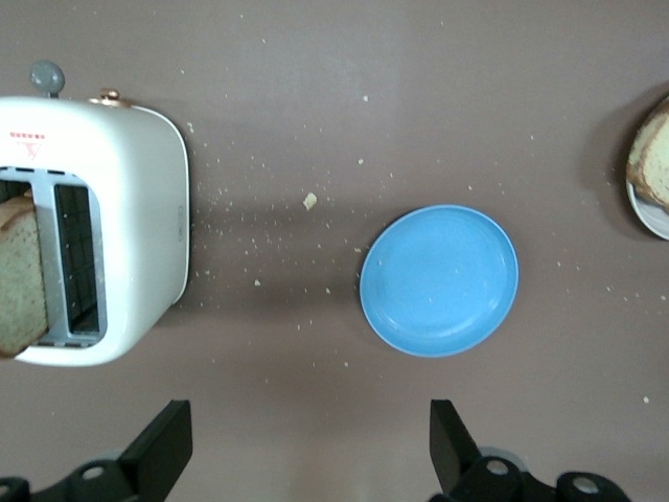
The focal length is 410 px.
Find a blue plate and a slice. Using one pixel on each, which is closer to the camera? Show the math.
Blue plate: pixel (440, 272), depth ≈ 51.4 cm
Slice: pixel (22, 281), depth ≈ 30.1 cm
Depths: 30.1 < 51.4
Closer to the camera: slice
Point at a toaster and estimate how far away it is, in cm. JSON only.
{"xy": [100, 161], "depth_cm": 30.4}
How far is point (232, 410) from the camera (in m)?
0.56
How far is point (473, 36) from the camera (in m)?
0.44
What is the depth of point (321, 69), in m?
0.44
